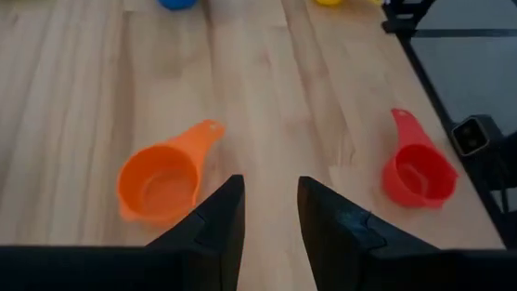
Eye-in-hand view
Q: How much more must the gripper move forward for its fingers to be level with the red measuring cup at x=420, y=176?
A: about 25.6 cm
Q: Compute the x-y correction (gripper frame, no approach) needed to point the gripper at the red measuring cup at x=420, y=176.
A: right: 21.2 cm and down: 12.2 cm
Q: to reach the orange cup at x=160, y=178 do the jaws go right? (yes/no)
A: no
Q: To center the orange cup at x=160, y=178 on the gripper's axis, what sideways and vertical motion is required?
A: left: 12.0 cm and down: 11.3 cm
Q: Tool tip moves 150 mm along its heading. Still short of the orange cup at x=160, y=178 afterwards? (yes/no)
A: yes
